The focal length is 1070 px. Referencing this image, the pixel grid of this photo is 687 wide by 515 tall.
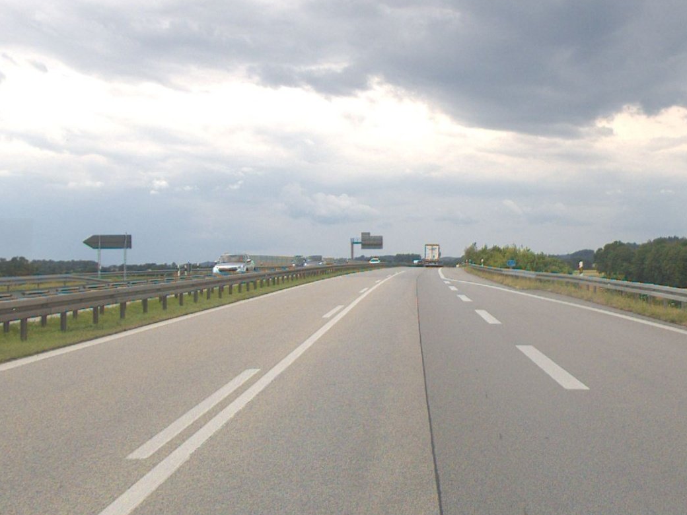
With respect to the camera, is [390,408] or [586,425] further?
[390,408]

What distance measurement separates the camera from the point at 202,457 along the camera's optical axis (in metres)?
8.03

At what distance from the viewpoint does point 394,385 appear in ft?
40.7

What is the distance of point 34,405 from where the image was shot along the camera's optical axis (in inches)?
427

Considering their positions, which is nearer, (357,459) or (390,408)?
(357,459)

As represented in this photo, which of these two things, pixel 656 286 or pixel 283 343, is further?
pixel 656 286

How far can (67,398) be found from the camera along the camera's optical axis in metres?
11.4

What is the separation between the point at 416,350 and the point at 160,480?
33.2ft

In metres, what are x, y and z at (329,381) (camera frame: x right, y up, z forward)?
(-0.16, -1.42, 12.89)

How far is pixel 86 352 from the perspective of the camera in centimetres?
1641

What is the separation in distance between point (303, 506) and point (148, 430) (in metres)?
3.00

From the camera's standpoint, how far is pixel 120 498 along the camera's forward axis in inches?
271

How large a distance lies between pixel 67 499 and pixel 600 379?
26.3ft

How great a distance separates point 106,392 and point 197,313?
15087 mm

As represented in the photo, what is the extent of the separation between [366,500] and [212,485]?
1058mm

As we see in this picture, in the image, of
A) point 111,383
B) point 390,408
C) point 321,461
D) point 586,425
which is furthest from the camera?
point 111,383

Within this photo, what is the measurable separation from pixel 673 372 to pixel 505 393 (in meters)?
3.33

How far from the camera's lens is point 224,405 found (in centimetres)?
1093

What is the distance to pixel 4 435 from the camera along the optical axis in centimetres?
903

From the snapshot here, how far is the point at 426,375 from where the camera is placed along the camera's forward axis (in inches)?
535

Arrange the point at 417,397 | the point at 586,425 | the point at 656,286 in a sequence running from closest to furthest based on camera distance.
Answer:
the point at 586,425 → the point at 417,397 → the point at 656,286

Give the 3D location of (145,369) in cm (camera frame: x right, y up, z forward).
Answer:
(-256, -139, 1415)

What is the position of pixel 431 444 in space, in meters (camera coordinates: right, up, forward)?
(0.71, -1.44, 8.59)
